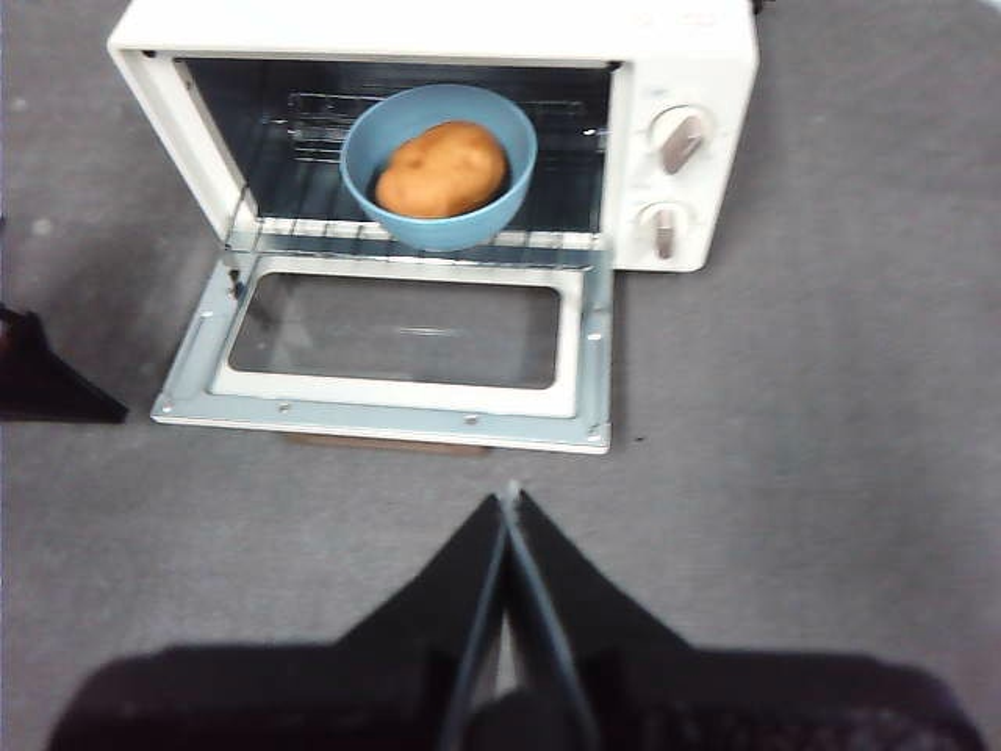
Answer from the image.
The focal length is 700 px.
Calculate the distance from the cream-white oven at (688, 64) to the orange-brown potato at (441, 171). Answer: ~15.0 cm
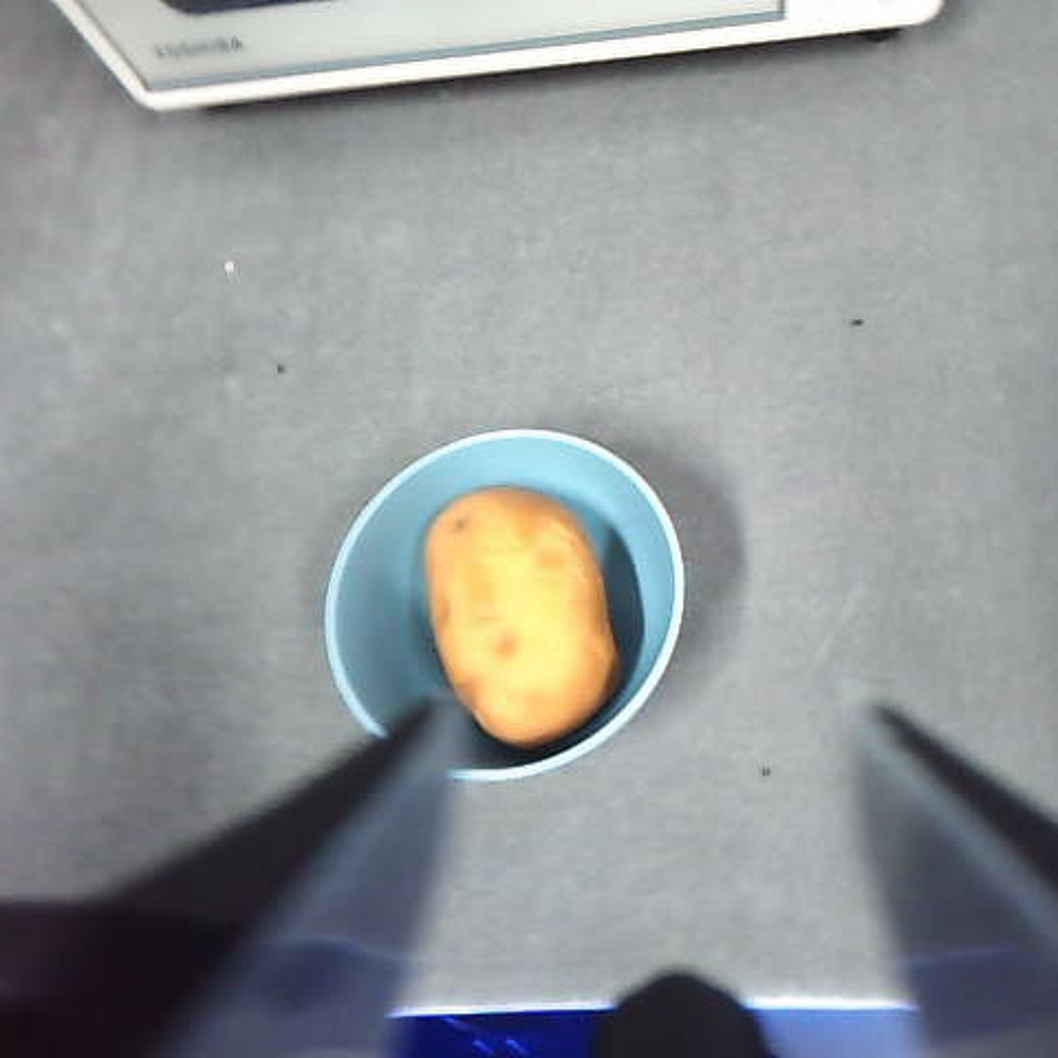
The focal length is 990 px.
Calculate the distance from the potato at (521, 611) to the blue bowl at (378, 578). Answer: ~6.2 cm
